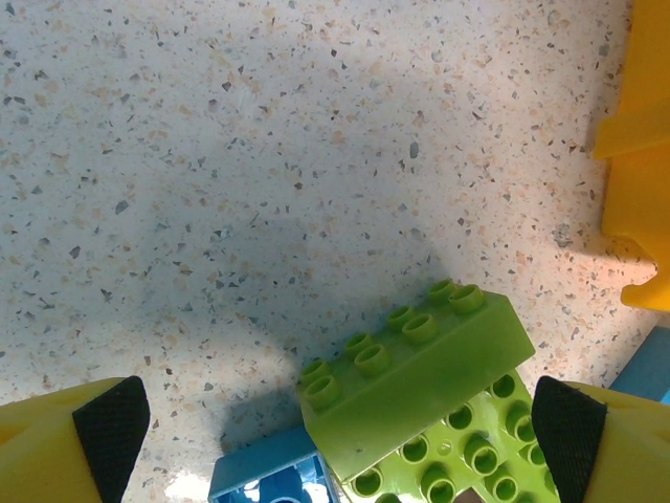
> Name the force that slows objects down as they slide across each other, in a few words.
Friction
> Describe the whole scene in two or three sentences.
Several plastic toy building pieces, mainly lime green and blue, lie along the bottom of a pale speckled surface. A yellow-orange plastic object sits at the right edge, and two gripper fingers with dark pads reach in from the lower sides. Most of the surface is empty.
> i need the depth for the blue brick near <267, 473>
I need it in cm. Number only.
10.7
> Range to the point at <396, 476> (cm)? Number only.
11.7
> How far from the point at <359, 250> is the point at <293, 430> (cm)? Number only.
6.1
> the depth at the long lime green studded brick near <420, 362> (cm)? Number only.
10.6
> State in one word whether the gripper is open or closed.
Open
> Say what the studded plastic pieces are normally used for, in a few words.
Building toy structures
